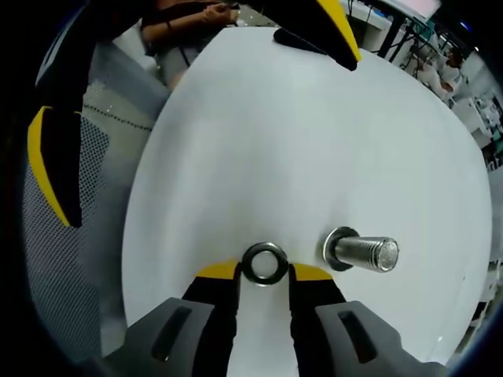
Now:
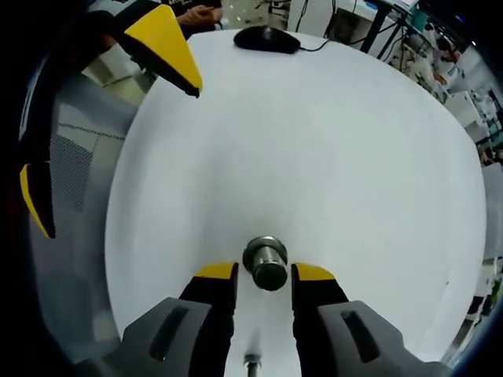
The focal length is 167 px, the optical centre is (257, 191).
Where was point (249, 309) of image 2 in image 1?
hidden
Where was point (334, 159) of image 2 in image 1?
[384, 157]
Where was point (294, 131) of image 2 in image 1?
[350, 127]
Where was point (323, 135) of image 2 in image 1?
[373, 134]
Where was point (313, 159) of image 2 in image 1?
[370, 155]
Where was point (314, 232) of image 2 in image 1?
[376, 224]
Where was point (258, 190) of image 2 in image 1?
[328, 181]
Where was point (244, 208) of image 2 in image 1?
[315, 199]
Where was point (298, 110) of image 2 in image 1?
[350, 108]
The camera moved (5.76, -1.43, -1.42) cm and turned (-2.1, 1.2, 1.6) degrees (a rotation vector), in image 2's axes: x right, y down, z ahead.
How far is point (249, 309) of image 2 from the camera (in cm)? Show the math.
Match in image 1: hidden, so can't triangulate
Estimated depth ≈ 12.9 cm
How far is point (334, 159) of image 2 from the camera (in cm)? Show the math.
Match in image 1: (384, 157)
Lens distortion: too large to triangulate
Estimated depth ≈ 15.9 cm
